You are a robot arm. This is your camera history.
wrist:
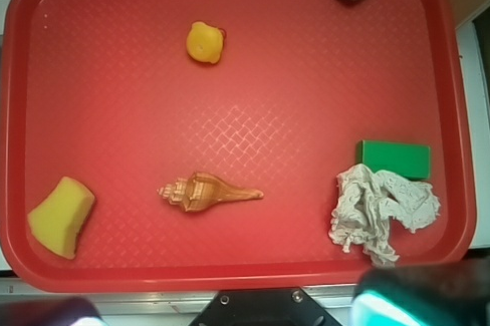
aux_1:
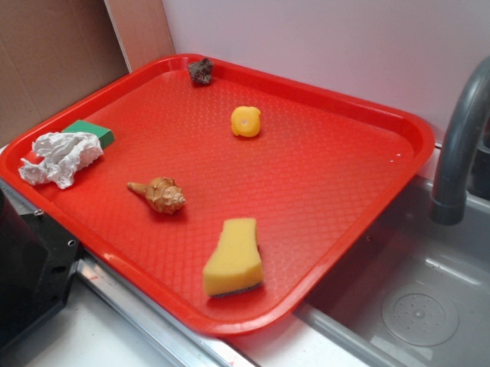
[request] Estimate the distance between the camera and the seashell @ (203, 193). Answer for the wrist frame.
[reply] 27.0 cm
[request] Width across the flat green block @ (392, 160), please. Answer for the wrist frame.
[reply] 2.7 cm
